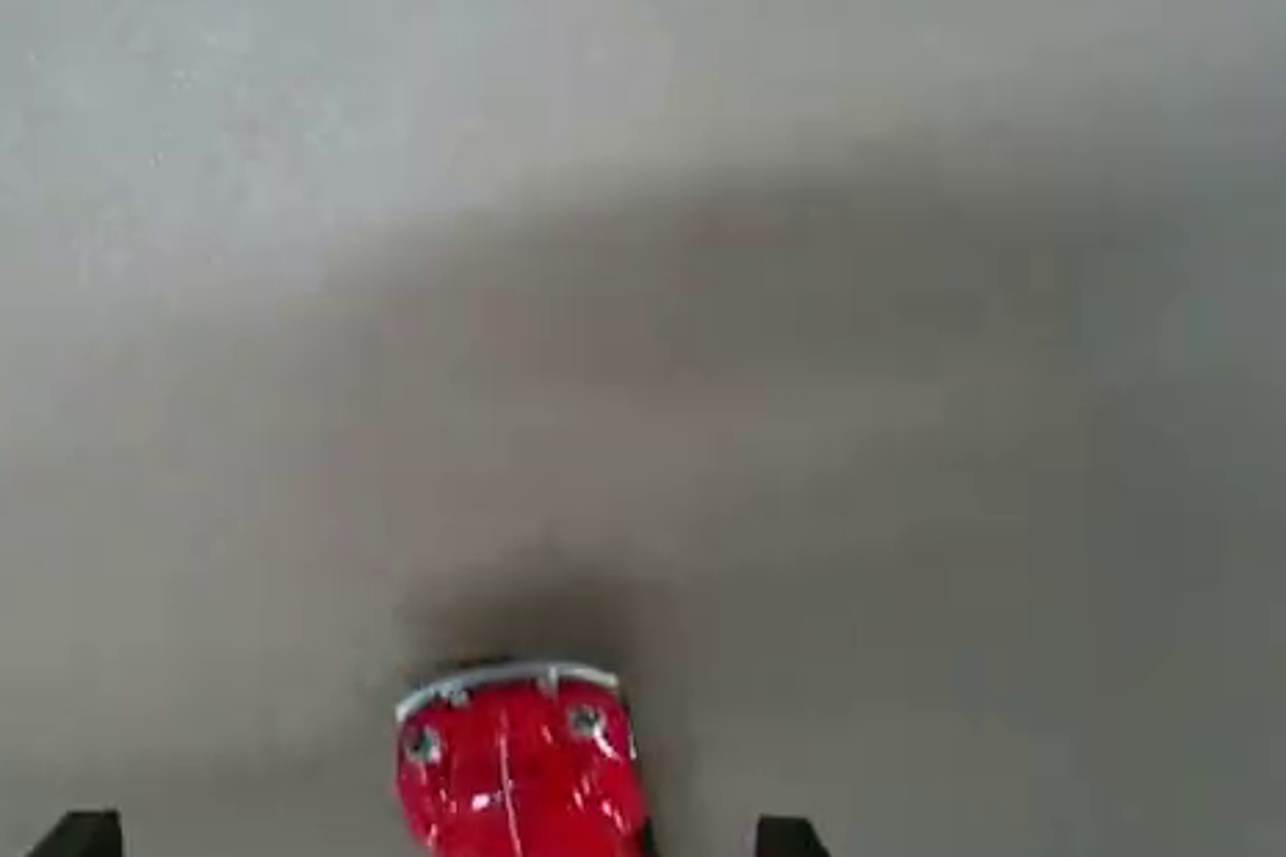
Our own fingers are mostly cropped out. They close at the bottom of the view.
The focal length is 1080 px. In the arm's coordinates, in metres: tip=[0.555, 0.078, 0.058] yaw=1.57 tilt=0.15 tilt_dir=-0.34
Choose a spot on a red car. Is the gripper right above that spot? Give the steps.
Red car: pixel (518, 775)
Going straight down, the gripper lands at: (474, 693)
Error right in the picture ~ 0.009 m
Error up in the picture ~ -0.012 m
Picture right, in the arm's axes = (cos(yaw), sin(yaw)) = (cos(1.57), sin(1.57)) = (0.001, 1.000)
Picture up, in the arm's axes = (-sin(yaw), cos(yaw)) = (-1.000, 0.001)
Move = error right * picture right + error up * picture up = 0.009 * (0.001, 1.000) + (-0.012) * (-1.000, 0.001) = (0.012, 0.009) m
Target = tip + move = (0.555, 0.078) + (0.012, 0.009) = (0.567, 0.087) m
Length of the move = sqrt(0.012**2 + 0.009**2) = 0.015 m
Lined up (within 0.02 m)? 0.015 < 0.02, so yes
